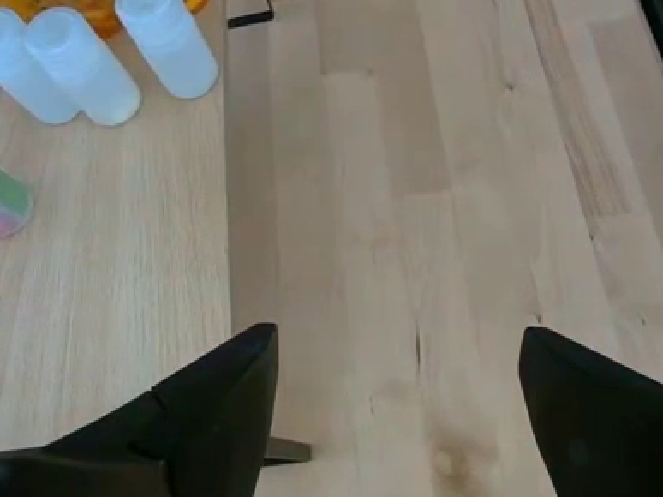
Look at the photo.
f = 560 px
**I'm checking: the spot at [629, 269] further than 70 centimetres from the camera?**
No.

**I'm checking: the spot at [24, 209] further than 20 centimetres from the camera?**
Yes.

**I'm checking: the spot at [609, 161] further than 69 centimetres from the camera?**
No.

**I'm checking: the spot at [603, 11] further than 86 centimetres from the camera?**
No.

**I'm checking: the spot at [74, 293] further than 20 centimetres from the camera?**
Yes.

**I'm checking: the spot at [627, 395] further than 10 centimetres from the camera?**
No.

